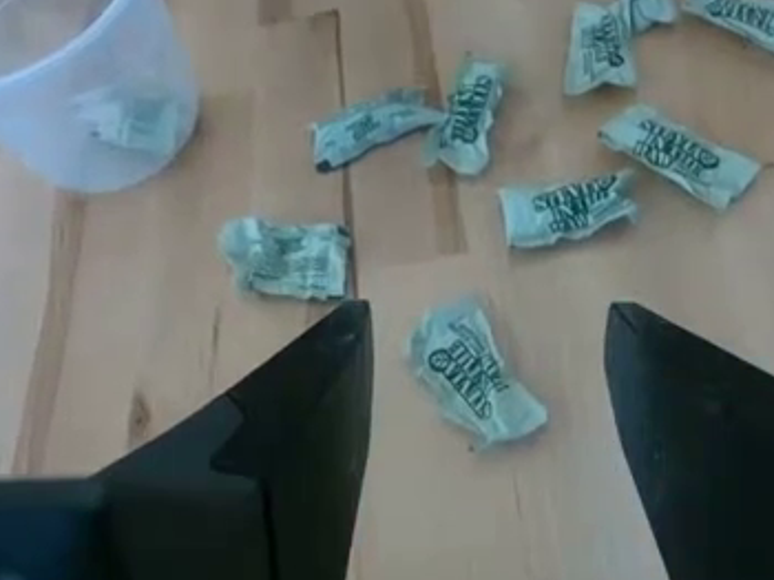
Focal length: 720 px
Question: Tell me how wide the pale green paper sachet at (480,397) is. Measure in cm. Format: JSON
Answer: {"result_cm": 2.5}

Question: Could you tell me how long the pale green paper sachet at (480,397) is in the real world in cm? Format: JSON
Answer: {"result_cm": 5.4}

